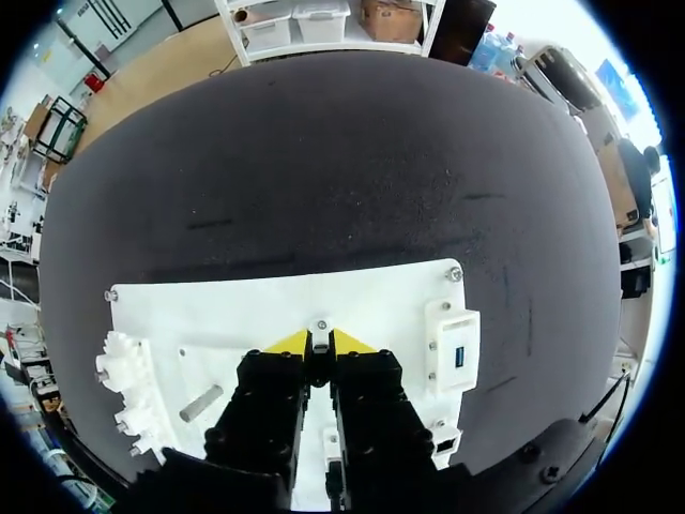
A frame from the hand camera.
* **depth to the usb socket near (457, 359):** 10 centimeters
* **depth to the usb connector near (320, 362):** 9 centimeters
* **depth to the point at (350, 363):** 8 centimeters
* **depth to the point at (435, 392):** 11 centimeters
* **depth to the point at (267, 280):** 13 centimeters
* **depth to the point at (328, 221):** 14 centimeters
